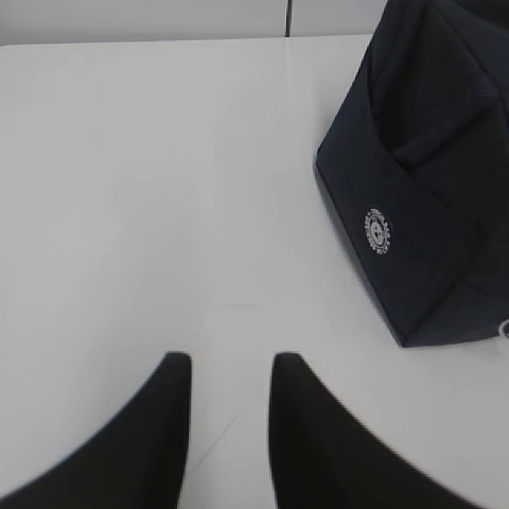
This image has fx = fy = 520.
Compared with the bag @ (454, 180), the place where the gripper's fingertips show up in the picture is lower.
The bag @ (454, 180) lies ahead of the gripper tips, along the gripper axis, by 7.9 inches.
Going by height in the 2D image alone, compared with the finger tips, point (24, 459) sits lower.
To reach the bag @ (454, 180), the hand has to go right.
